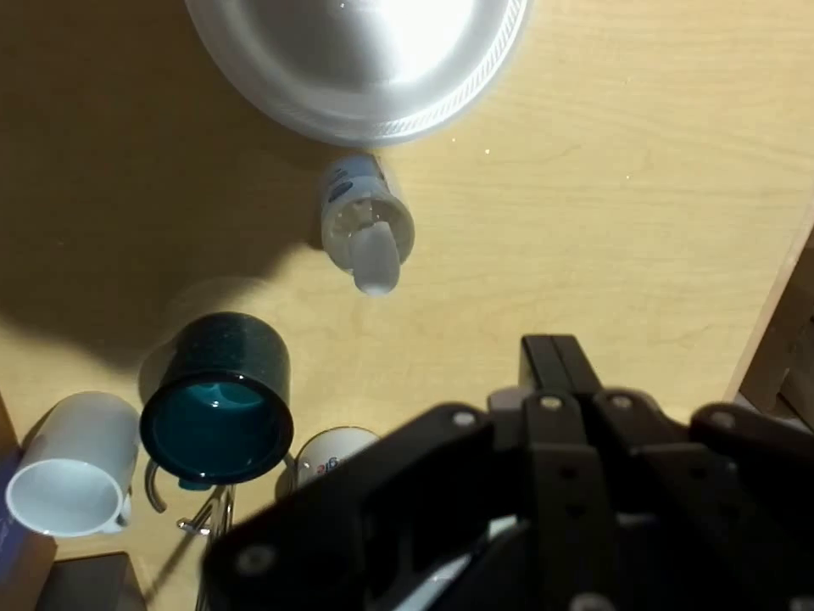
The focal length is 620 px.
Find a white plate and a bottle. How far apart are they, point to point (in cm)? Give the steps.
White plate: at (359, 69), depth ≈ 42.5 cm
Bottle: at (367, 223), depth ≈ 37.0 cm
Difference across the image ≈ 11.3 cm
Depth difference = 42.5 - 37.0 = 5.5 cm
Distance = √(difference across the image² + depth difference²) = √(11.3² + 5.5²) = 12.6 cm
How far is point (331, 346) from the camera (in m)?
0.54
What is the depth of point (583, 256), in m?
0.54
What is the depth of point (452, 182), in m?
0.48
